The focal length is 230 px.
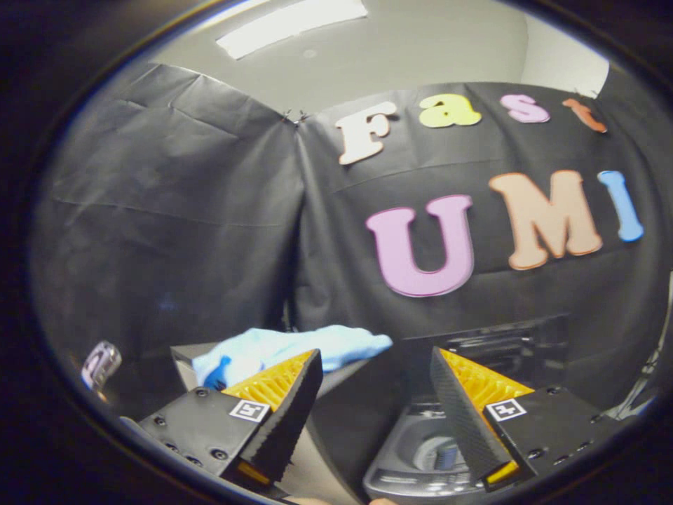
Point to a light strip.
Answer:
[291, 24]

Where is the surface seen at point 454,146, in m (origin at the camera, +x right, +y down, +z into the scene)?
(0.343, -0.384, 0.572)

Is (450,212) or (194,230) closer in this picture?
(194,230)

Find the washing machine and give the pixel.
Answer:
(413, 459)

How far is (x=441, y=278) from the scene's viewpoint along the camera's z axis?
56.0 centimetres

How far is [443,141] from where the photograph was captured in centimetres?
59.5

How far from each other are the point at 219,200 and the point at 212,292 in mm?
276

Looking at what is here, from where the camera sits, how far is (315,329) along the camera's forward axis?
0.692m

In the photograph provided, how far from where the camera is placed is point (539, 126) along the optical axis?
428 millimetres

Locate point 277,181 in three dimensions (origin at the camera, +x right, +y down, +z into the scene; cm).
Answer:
(-21.5, -28.0, 75.1)

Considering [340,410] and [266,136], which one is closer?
[340,410]

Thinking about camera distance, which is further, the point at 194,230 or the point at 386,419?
the point at 194,230

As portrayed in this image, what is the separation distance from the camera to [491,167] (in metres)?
0.501

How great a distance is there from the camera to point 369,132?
0.741 metres

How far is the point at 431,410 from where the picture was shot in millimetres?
353

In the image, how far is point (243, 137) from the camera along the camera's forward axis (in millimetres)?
672

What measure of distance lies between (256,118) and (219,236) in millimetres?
589

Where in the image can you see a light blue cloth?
(294,351)

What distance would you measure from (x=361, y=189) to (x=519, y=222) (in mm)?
490

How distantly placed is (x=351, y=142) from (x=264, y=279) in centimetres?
62.3
